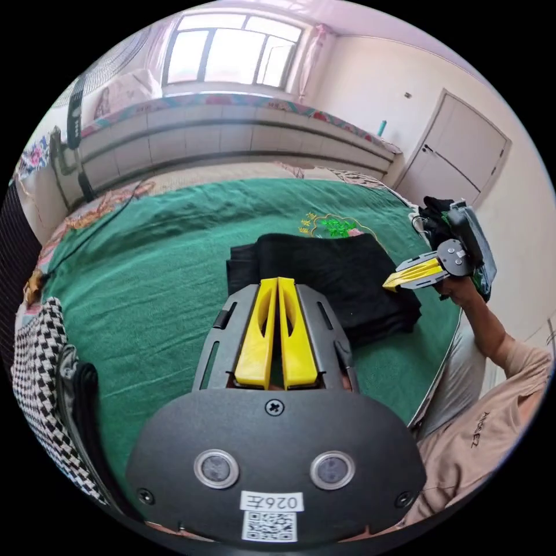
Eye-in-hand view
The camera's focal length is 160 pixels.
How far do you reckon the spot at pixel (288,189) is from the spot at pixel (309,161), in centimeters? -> 147.0 centimeters.
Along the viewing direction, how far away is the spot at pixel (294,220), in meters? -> 0.532 meters.
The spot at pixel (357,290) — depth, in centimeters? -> 37.3 centimeters.
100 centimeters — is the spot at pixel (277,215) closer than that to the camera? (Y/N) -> Y.
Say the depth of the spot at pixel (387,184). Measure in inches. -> 92.4 inches.
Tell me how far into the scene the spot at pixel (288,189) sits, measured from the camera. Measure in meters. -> 0.601 meters.
